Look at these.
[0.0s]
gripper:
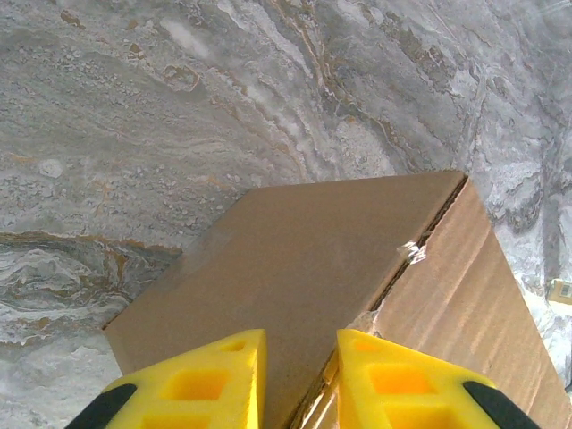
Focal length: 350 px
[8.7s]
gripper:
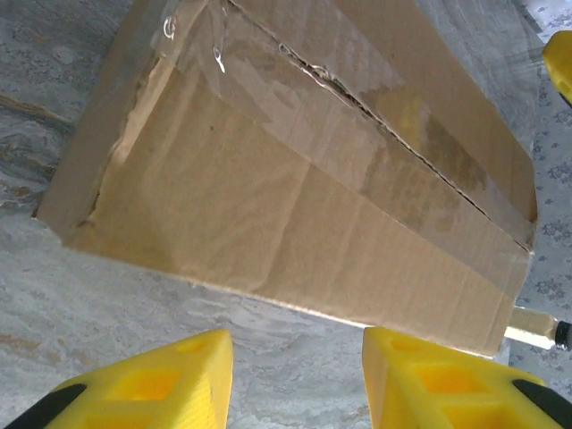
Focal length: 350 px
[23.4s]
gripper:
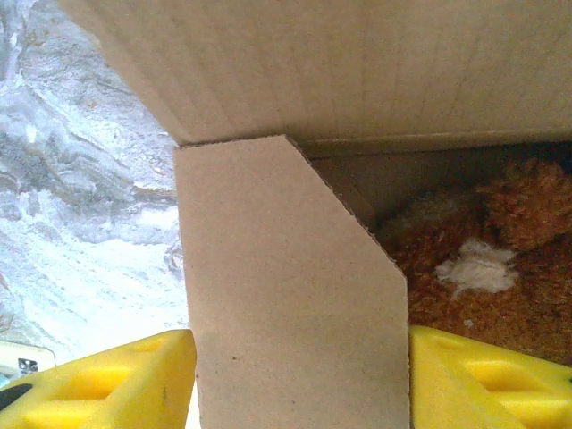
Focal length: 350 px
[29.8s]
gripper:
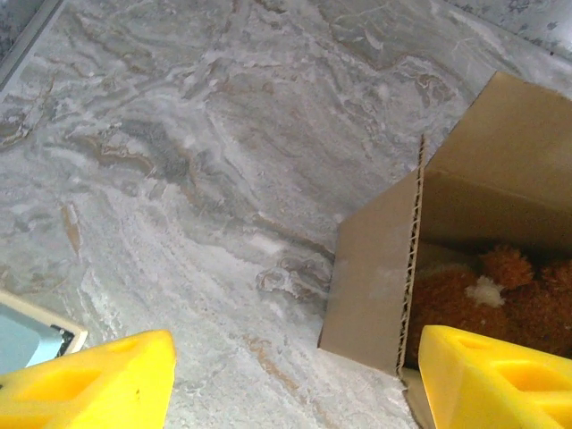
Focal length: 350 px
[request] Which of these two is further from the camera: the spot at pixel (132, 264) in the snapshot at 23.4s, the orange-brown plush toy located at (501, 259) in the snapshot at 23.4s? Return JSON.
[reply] {"value": "spot at pixel (132, 264) in the snapshot at 23.4s"}
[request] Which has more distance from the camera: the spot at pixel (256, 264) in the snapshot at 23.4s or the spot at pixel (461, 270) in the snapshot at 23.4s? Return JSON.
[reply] {"value": "spot at pixel (461, 270) in the snapshot at 23.4s"}
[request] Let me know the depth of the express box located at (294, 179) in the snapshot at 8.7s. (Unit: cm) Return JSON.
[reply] {"value_cm": 10}
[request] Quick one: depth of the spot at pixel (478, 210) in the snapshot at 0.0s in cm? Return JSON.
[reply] {"value_cm": 12}
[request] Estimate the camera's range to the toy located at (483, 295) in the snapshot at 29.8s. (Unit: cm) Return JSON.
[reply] {"value_cm": 29}
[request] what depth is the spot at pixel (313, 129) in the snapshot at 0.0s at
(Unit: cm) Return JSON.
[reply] {"value_cm": 28}
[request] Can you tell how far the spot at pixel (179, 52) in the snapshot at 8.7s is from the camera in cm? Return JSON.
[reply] {"value_cm": 8}
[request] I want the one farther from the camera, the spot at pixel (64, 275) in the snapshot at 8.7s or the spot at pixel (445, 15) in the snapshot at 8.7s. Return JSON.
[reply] {"value": "spot at pixel (445, 15) in the snapshot at 8.7s"}
